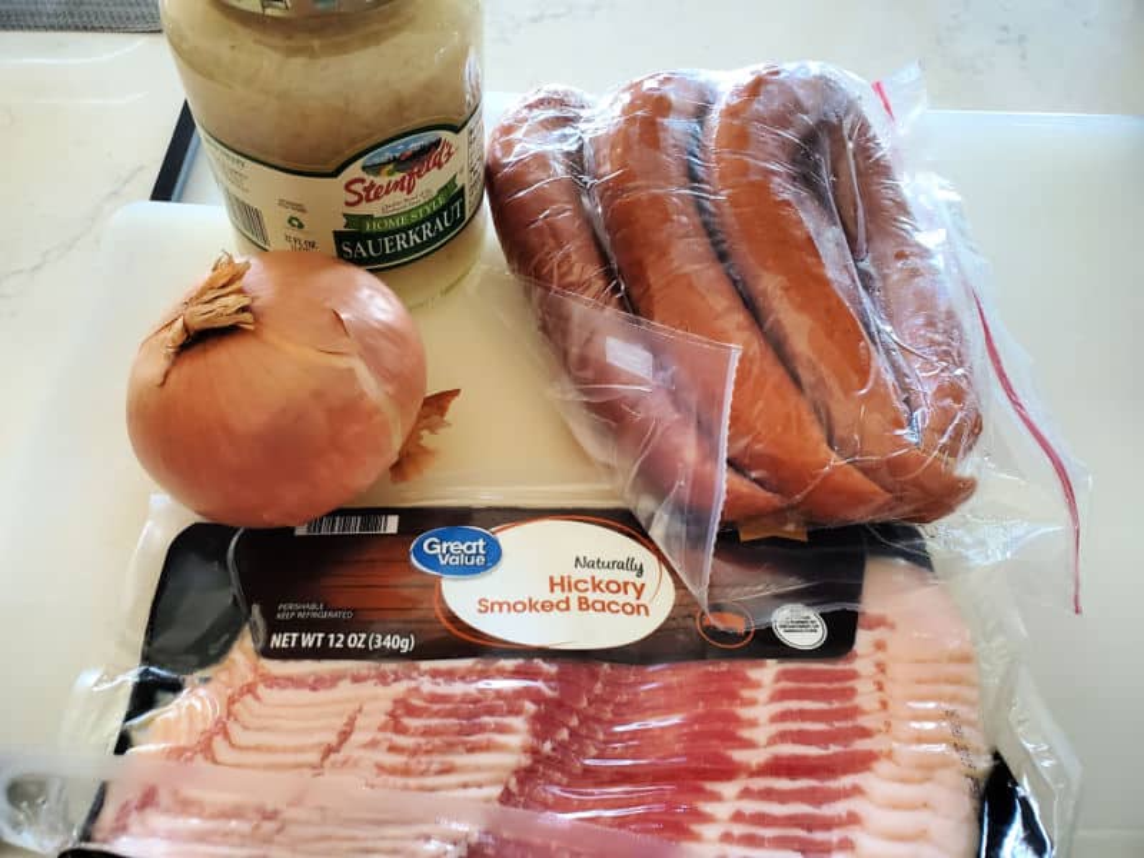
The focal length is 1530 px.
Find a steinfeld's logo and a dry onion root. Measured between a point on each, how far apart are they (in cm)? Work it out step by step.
Steinfeld's logo: pixel (399, 168), depth ~ 50.2 cm
Dry onion root: pixel (282, 389), depth ~ 46.3 cm
Gap across the image ~ 8.0 cm
Depth gap = 50.2 - 46.3 = 3.9 cm
Straight-line distance = sqrt(gap across the image**2 + depth gap**2) = sqrt(8.0**2 + 3.9**2) = 8.9 cm
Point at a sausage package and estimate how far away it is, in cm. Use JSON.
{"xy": [797, 308], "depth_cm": 49.7}
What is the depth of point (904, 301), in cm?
52.4
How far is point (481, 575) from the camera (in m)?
0.51
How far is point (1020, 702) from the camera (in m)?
0.49
